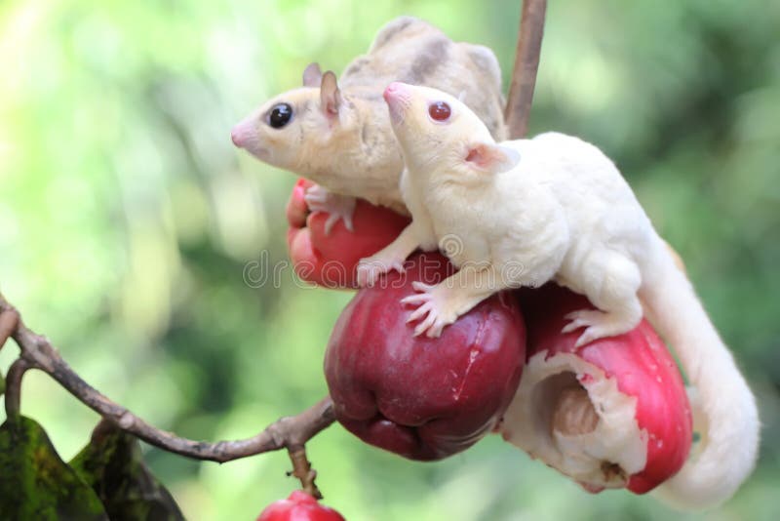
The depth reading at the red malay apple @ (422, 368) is 47 centimeters.
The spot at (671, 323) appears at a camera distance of 54 centimeters.
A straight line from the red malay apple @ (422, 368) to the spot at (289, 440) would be 7 centimeters long.
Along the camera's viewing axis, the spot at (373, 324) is 48 centimeters out.
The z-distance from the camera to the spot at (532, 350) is 51 centimeters.
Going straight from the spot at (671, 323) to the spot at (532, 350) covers 6 centimeters.
